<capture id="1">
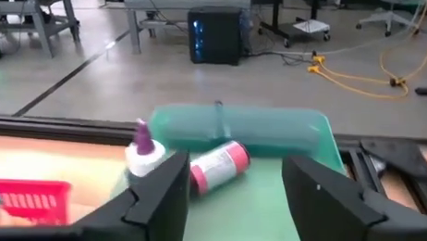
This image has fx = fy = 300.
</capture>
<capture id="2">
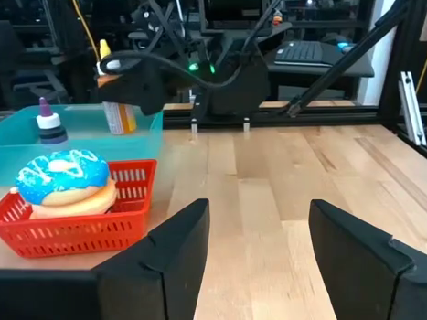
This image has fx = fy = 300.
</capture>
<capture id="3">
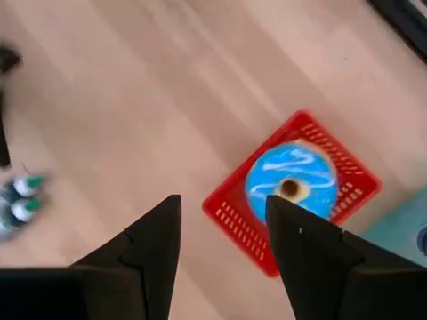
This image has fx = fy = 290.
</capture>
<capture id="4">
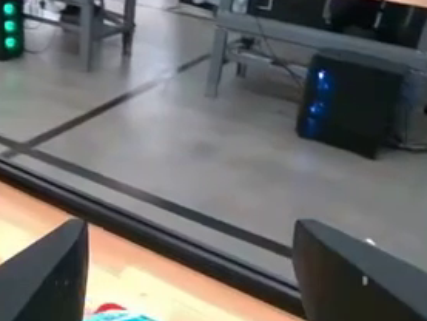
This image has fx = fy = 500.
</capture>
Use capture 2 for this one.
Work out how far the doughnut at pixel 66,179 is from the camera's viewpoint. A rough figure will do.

about 0.3 meters

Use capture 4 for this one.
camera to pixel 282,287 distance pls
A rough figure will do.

about 0.5 meters

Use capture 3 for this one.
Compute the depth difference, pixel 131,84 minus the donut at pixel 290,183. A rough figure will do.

about 0.1 meters

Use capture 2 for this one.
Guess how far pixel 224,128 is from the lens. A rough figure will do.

about 0.6 meters

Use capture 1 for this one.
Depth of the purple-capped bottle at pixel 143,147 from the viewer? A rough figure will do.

about 0.2 meters

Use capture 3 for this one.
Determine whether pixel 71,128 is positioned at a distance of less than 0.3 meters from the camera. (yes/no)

no

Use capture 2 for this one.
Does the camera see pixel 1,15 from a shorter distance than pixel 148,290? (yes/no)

no

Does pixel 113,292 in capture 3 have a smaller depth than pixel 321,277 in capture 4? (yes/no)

yes

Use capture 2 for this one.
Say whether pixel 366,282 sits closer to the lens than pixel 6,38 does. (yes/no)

yes

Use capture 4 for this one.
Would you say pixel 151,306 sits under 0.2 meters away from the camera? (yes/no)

no

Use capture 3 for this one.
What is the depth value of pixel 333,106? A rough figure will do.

about 0.3 meters

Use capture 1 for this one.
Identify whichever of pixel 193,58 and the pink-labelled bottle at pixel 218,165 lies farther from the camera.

pixel 193,58

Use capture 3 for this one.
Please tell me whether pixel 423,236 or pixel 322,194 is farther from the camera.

pixel 423,236

